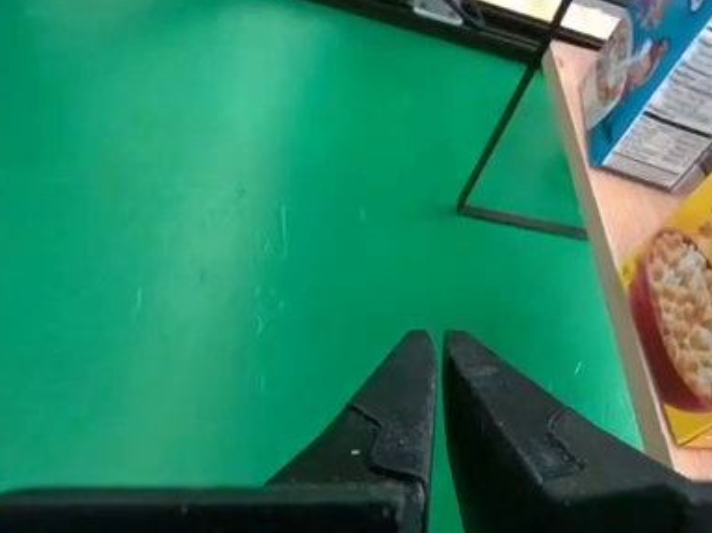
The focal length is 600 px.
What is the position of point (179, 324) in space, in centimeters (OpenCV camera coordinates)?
(-9.7, 3.2, 33.9)

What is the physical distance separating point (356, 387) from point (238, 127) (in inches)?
8.62

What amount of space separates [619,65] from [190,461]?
27.5 centimetres

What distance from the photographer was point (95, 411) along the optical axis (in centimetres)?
30.0

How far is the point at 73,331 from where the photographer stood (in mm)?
322

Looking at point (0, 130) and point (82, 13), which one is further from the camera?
point (82, 13)

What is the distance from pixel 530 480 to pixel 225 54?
493 mm

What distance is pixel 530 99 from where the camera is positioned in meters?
0.568

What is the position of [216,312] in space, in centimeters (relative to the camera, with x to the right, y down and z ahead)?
(-7.8, 2.6, 34.8)

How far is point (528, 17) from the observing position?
0.622 m

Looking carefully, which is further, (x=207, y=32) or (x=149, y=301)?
(x=207, y=32)

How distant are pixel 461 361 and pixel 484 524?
0.076 feet

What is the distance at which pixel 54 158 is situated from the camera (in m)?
0.389

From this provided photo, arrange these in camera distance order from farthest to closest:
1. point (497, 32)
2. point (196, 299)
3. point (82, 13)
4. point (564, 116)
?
point (497, 32) → point (82, 13) → point (196, 299) → point (564, 116)

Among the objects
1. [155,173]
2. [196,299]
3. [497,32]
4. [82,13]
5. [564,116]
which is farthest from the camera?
[497,32]

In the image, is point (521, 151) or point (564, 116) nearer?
point (564, 116)

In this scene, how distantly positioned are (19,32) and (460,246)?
1.178 feet

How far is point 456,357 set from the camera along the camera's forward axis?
0.091m

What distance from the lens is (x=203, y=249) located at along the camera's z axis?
14.66 inches

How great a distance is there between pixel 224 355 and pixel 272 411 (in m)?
0.041

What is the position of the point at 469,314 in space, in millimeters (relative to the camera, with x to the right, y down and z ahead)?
(74, 31, 390)

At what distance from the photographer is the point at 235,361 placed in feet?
1.092

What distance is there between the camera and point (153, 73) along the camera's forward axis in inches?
18.12
